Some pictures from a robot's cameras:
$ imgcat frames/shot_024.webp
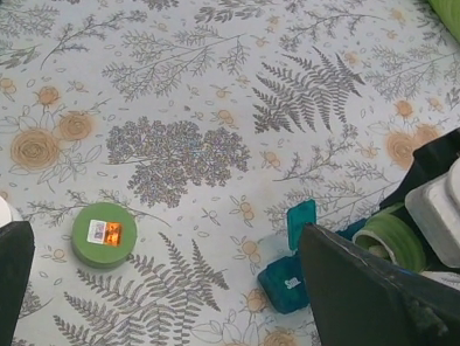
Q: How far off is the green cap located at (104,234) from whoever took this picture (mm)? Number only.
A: 336
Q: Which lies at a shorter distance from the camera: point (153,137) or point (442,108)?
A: point (153,137)
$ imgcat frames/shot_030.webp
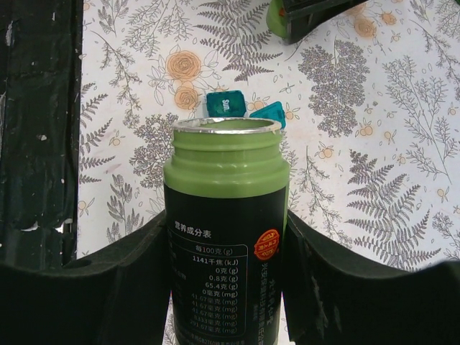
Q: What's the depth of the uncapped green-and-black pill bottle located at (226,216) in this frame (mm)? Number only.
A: 92
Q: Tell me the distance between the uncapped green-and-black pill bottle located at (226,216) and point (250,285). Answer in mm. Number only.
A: 30
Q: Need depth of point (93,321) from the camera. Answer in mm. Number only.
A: 60
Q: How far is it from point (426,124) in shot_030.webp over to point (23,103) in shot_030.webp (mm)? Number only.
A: 460
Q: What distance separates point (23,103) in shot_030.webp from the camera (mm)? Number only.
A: 298
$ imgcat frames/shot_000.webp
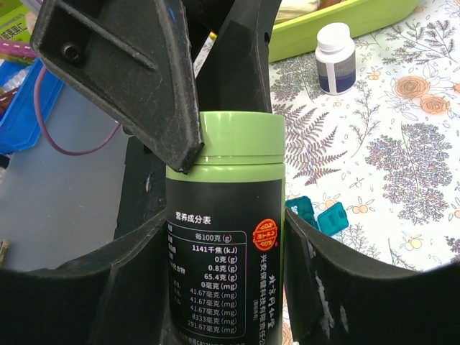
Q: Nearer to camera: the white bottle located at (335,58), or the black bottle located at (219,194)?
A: black bottle
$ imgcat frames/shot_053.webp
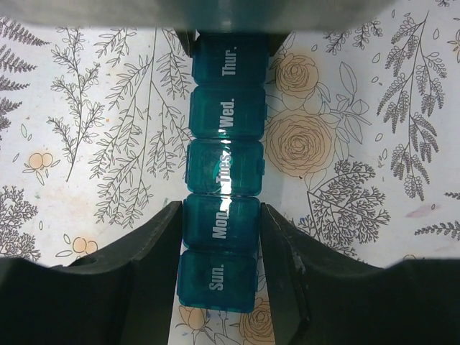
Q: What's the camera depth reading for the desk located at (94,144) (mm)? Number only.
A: 175
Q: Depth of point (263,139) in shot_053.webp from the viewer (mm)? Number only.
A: 167
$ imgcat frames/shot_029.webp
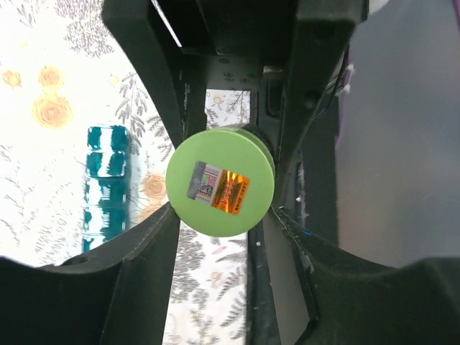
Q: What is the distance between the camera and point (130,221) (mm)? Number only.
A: 314
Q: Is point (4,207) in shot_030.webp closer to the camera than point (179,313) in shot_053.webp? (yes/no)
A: no
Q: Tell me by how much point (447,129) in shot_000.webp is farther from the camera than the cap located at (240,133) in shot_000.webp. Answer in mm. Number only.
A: 237
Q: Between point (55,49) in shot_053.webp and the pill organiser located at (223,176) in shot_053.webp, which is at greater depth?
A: point (55,49) in shot_053.webp
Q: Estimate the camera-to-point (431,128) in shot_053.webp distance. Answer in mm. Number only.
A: 160
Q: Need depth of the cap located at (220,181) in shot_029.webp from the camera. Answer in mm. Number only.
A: 124
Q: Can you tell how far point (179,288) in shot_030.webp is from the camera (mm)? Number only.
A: 109
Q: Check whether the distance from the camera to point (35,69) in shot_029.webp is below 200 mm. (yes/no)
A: no
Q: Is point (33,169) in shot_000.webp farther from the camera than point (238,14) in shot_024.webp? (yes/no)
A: yes
